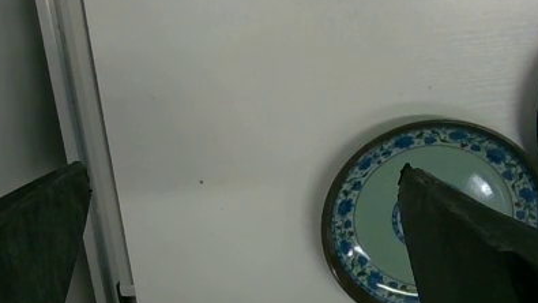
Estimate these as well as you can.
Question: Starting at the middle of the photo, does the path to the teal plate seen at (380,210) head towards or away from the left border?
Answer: Away from.

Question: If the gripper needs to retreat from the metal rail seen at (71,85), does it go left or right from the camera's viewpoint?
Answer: Right.

